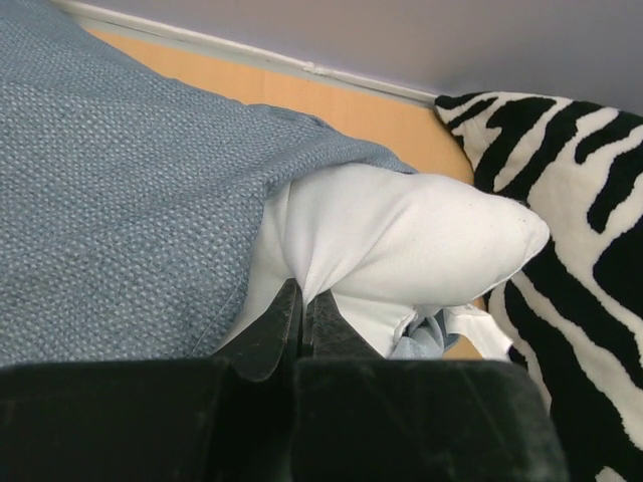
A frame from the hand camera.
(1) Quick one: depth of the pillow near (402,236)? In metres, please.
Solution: roughly 0.163 m
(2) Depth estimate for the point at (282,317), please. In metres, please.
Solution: roughly 0.105 m
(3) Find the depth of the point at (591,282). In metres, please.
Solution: roughly 0.397 m
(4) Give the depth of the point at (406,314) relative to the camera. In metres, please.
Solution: roughly 0.173 m
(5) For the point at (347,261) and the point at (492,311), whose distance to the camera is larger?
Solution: the point at (492,311)
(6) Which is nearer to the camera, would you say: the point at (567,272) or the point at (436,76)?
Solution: the point at (567,272)
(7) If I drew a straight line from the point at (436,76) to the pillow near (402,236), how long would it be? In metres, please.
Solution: roughly 0.480 m
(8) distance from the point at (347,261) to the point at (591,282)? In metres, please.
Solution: roughly 0.363 m
